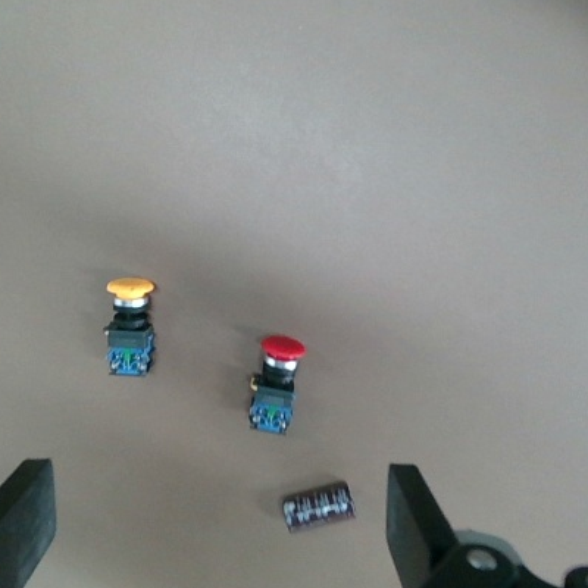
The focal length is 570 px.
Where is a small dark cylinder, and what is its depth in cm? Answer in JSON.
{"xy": [316, 506], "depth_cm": 50.5}
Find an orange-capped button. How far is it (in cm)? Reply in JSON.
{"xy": [131, 324], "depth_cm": 47.8}
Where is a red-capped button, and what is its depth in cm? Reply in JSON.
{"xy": [278, 384], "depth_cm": 48.5}
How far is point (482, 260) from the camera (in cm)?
48.7
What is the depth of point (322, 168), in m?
0.481
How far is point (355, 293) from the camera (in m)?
0.495
